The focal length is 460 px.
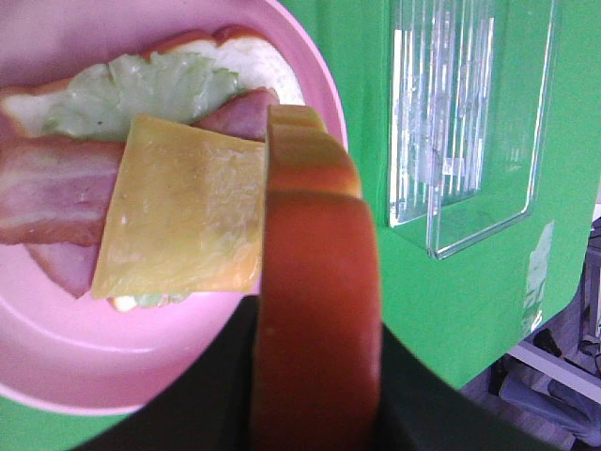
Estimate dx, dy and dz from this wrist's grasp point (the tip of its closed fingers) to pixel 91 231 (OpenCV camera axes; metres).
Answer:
(-0.087, -0.021, 0.075)

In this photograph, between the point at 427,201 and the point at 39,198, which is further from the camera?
the point at 427,201

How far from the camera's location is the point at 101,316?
0.232 m

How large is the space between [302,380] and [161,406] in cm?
2.2

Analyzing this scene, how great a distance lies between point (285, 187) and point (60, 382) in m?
0.185

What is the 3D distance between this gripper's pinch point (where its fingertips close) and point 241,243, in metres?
0.126

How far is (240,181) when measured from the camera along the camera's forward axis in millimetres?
228

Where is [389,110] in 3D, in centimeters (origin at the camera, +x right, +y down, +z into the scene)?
(6.5, -6.7, 33.1)

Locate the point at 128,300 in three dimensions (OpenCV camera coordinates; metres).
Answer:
(-0.082, 0.046, 0.223)

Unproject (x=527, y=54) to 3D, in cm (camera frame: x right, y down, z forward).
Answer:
(18.4, -12.1, 37.7)

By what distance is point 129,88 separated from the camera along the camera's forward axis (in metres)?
0.195

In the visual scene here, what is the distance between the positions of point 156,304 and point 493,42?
1.089 feet

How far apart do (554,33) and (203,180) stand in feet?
0.967

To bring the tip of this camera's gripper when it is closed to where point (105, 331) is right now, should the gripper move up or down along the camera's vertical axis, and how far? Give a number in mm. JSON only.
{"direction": "down", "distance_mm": 31}

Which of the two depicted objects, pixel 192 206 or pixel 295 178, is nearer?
pixel 295 178

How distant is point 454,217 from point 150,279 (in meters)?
0.265

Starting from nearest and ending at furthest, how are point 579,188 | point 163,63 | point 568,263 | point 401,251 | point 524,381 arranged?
point 163,63 → point 401,251 → point 579,188 → point 568,263 → point 524,381

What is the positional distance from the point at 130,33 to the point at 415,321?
0.339 m

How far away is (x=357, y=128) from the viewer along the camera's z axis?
1.043 ft

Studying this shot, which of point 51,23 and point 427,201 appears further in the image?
point 427,201

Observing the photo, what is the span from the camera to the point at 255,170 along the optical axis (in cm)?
23.1

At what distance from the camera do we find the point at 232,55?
0.724ft

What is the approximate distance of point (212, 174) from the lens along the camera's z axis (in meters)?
0.218

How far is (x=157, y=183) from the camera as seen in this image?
0.204 metres

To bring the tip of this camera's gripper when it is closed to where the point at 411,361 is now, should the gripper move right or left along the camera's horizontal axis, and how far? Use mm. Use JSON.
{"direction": "right", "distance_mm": 21}

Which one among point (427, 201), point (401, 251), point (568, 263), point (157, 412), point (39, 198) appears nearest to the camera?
point (157, 412)

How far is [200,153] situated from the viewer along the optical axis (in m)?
0.211
